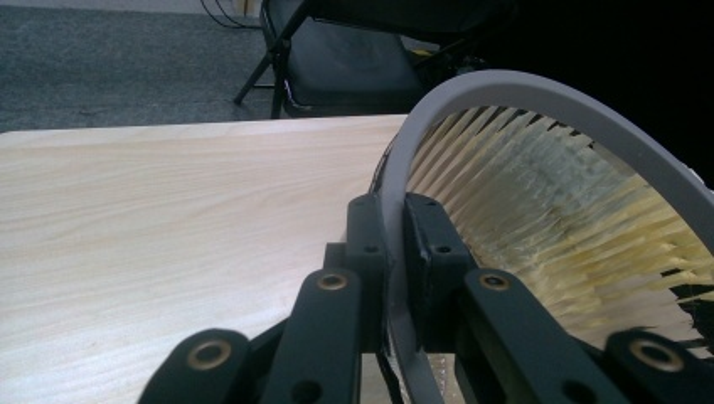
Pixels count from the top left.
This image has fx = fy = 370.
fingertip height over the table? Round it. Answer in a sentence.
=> The tool tip's height over the table is 26 centimetres.
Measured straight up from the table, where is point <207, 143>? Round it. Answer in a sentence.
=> Relative to the table, the height of point <207, 143> is 0 centimetres.
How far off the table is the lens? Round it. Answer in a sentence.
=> The lens's height over the table is 35 centimetres.
